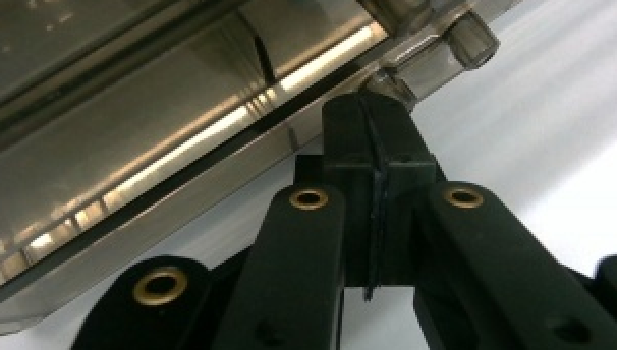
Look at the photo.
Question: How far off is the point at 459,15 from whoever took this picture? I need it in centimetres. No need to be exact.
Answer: Somewhere near 10 cm.

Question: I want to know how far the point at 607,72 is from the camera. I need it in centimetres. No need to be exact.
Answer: Somewhere near 12 cm.

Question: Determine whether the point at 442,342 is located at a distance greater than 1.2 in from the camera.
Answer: Yes

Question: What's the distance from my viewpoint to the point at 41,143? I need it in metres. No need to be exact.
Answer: Maybe 0.06 m.

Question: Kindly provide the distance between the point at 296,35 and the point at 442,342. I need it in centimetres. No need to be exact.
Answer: approx 5 cm

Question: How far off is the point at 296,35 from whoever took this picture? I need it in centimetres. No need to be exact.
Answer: Depth: 7 cm.

